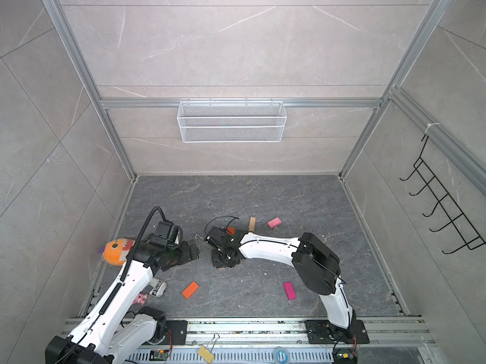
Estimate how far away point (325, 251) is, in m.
0.54
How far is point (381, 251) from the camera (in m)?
1.00
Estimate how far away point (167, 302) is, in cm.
81.7
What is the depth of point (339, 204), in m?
1.11
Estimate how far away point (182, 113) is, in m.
0.94
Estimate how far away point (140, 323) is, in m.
0.60
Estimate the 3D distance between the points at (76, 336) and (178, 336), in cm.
42.3
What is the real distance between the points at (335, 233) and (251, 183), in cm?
47.3
